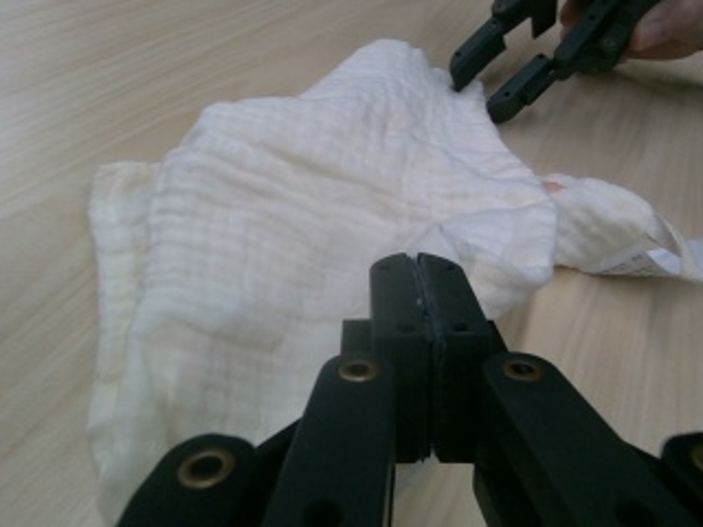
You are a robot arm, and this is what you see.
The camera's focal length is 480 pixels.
**Question:** Does the point at (209, 385) appear deeper in the image than the point at (482, 365)? Write 1 for yes and 0 for no.
**Answer:** 1

**Question:** Now determine: the point at (469, 350) or the point at (313, 143), which is farther from the camera? Reply in plain English.
**Answer:** When the point at (469, 350) and the point at (313, 143) are compared by camera distance, the farther is the point at (313, 143).

**Question:** Distance of the point at (163, 200) from the lens, in millimetres? Reply in plain English.
**Answer:** Looking through the camera, the point at (163, 200) is about 165 mm away.

**Question:** What is the direct line distance between the point at (163, 200) and the point at (313, 143), in millimetres? Reply in plain English.
**Answer:** The distance separating the point at (163, 200) and the point at (313, 143) is roughly 63 mm.

